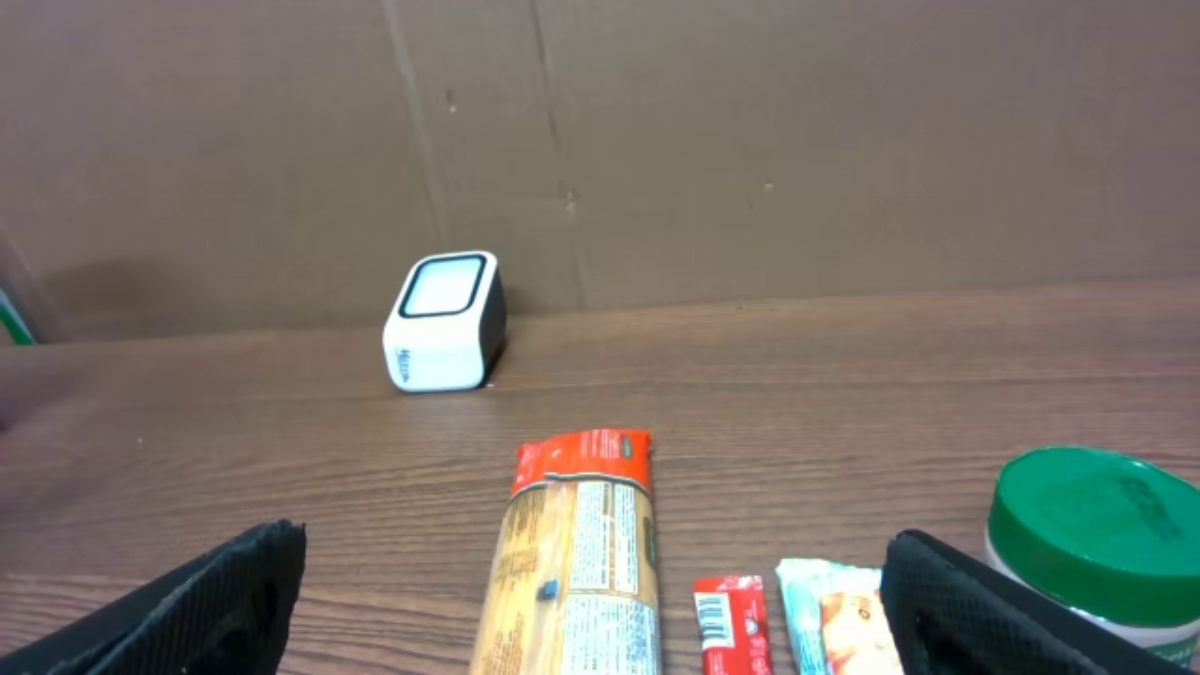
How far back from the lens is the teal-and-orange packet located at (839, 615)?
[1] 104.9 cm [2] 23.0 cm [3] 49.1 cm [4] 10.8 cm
2
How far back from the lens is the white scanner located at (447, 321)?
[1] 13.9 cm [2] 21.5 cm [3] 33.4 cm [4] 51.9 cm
4
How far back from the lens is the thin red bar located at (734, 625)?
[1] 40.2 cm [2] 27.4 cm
2
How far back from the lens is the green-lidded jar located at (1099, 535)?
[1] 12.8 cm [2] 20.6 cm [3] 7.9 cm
2
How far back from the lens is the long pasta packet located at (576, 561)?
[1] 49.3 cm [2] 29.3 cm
2
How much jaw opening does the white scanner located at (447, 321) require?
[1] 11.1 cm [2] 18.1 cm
1
